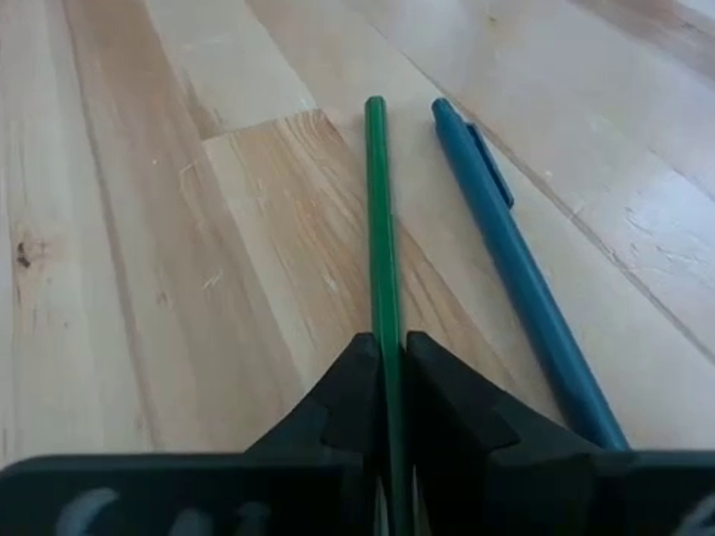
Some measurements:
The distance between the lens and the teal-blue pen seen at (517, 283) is 10 cm.
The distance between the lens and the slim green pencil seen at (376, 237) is 11 cm.
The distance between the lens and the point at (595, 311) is 10 cm.
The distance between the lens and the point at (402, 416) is 9 cm.
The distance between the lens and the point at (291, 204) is 12 cm.
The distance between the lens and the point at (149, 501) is 4 cm.
